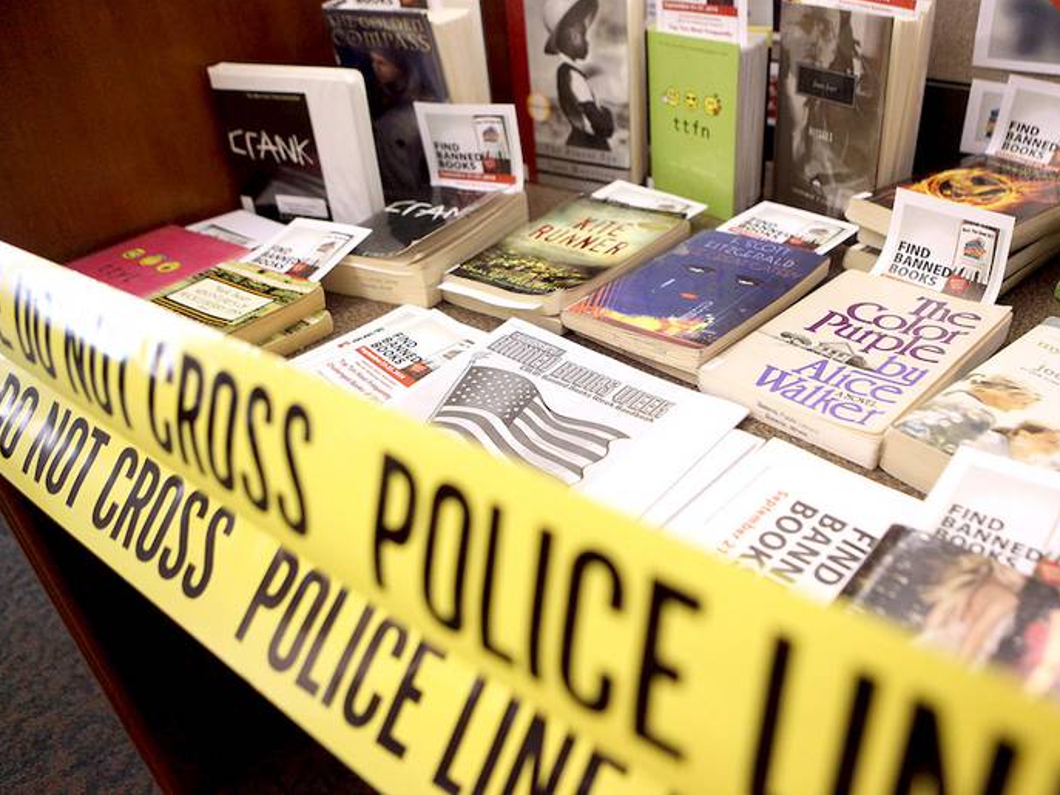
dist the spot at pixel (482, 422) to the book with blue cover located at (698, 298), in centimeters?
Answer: 18.9
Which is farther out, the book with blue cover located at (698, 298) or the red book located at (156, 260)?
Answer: red book
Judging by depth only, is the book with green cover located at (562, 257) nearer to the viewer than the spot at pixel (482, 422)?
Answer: no
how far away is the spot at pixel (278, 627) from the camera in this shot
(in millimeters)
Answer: 568
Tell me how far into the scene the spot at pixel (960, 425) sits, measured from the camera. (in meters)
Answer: 0.628
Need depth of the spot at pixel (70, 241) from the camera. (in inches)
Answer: 34.4
